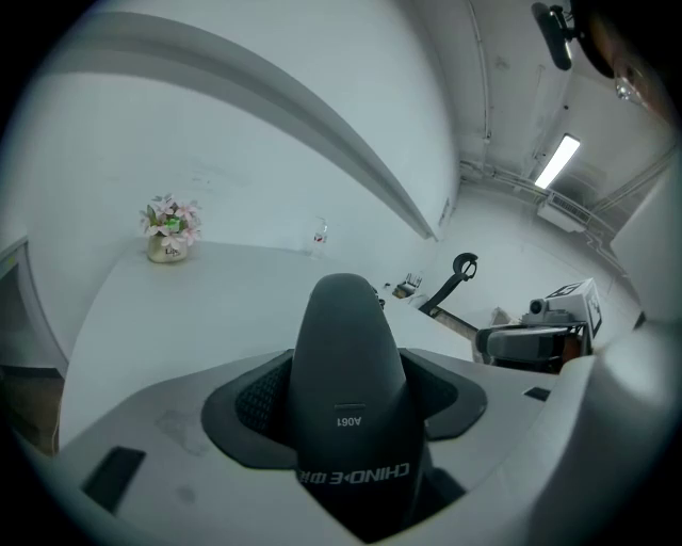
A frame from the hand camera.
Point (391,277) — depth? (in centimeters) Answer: 235.1 centimeters or so.
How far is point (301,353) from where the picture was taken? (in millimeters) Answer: Approximately 87 millimeters.
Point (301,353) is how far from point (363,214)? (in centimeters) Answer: 130.0 centimeters
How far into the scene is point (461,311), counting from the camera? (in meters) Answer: I'd estimate 3.006 meters.
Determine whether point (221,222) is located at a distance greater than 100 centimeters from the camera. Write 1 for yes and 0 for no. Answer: 0
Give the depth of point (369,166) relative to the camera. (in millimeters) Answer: It's roughly 1025 millimeters from the lens.
